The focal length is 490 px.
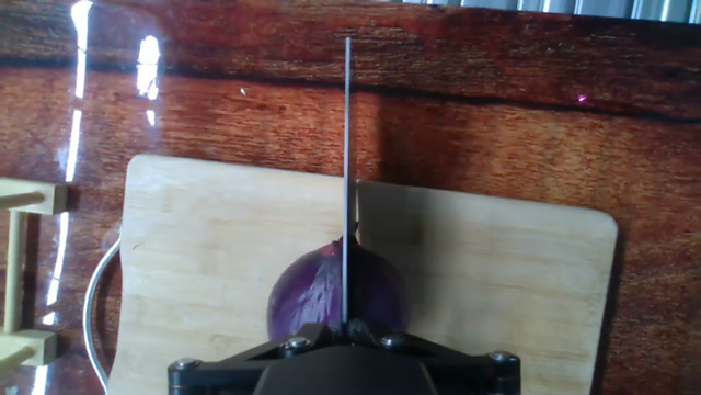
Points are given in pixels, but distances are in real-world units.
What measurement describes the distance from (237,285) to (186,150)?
0.339 ft

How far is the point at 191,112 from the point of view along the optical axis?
0.355m

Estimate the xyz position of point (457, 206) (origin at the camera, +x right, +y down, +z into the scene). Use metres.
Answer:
(0.070, 0.009, 0.335)

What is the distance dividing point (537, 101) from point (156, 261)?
287 millimetres

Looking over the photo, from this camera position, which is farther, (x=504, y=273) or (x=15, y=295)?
(x=15, y=295)

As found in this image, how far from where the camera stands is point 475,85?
345 mm

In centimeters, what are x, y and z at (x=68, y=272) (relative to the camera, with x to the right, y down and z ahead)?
(-21.1, 5.9, 36.8)

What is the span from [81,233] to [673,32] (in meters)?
0.440

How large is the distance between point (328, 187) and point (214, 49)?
127 mm

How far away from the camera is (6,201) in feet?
1.038

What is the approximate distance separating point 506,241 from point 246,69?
8.51 inches

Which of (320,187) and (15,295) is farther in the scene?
(15,295)

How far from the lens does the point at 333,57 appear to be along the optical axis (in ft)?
1.144

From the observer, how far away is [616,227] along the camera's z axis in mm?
332

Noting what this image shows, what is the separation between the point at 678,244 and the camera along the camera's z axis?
1.139 ft

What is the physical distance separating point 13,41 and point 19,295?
0.606 feet

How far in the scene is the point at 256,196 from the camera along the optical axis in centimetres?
34.0

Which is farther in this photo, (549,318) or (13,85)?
(13,85)

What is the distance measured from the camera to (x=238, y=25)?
350 millimetres

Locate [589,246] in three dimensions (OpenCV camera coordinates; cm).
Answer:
(15.7, 3.6, 33.2)

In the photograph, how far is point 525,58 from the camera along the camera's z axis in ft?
1.124
